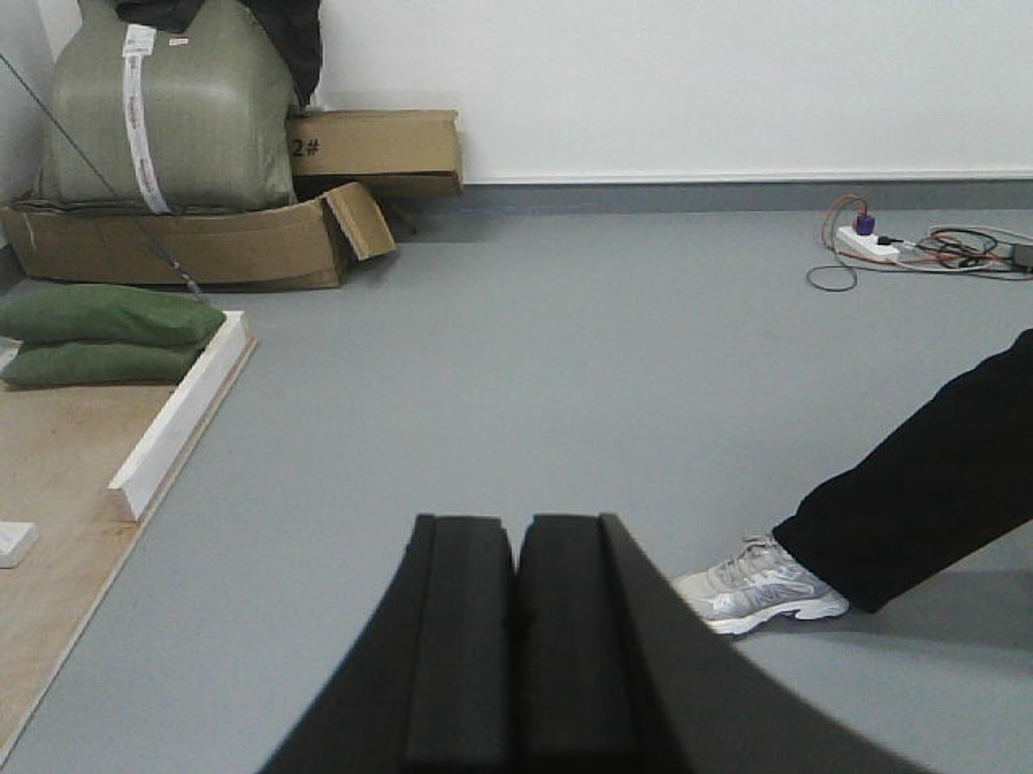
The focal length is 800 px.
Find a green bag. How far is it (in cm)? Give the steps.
Pixel: (66, 313)
Edge pixels: (112, 341), (113, 286)
Apparent size = √((113 - 112)² + (341 - 286)²) = 55 px
Actual size ≈ 12.6 cm
Distance from the camera = focal length × actual size / apparent size = 800 × 12.6 / 55 = 183.3 cm
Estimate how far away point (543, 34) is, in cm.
235.9
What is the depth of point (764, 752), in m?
0.07
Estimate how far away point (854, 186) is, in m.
2.58
